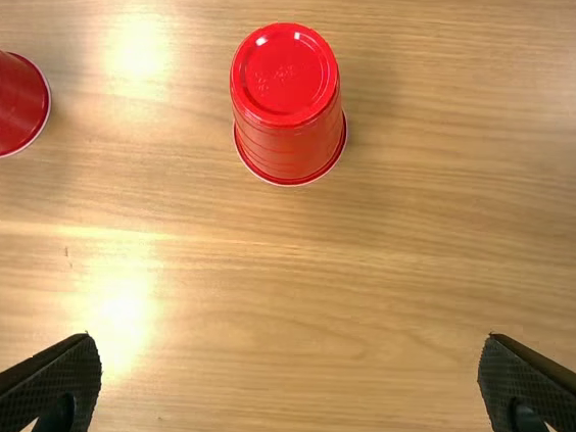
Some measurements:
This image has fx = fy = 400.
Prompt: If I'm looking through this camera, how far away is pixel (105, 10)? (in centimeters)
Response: Roughly 35.1 cm.

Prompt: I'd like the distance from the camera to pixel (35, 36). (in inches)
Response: Roughly 13.8 in.

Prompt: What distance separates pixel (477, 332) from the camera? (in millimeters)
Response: Roughly 324 mm.

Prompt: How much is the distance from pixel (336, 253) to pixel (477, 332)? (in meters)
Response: Roughly 0.132 m.

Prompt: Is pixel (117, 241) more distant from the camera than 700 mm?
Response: No.

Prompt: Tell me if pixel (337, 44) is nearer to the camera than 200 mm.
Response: No.

